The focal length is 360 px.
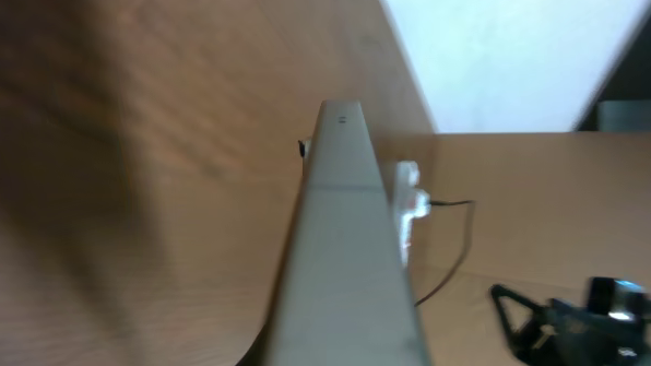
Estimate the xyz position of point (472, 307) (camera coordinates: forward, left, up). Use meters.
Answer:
(0.967, -0.403, -0.342)

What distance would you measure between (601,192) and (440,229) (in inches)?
16.31

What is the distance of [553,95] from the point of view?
2.584 feet

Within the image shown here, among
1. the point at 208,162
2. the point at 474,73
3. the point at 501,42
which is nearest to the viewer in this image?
the point at 208,162

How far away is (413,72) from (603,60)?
0.345 m

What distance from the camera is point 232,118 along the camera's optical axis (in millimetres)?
258

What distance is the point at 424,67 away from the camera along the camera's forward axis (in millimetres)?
741

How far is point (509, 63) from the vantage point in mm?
686

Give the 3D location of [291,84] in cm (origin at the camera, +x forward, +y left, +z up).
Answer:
(32.7, 3.2, 9.1)

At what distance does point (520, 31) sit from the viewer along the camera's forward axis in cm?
58.3

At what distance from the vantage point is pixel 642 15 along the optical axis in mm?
521

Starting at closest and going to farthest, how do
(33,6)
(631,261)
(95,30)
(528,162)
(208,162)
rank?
1. (33,6)
2. (95,30)
3. (208,162)
4. (631,261)
5. (528,162)

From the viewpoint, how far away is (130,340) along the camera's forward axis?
0.196 metres

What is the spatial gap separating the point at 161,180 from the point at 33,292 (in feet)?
0.258

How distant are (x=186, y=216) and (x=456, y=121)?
3.066 feet

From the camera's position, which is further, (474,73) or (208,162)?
(474,73)

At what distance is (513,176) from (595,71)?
377 millimetres

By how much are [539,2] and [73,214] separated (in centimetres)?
62.3

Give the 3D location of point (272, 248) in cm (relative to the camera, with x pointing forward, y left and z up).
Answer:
(31.6, 4.7, -5.8)

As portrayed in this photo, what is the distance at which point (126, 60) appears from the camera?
182 mm

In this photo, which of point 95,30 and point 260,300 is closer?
point 95,30

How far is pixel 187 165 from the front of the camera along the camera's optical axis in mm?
224

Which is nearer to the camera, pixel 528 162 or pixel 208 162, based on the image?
pixel 208 162
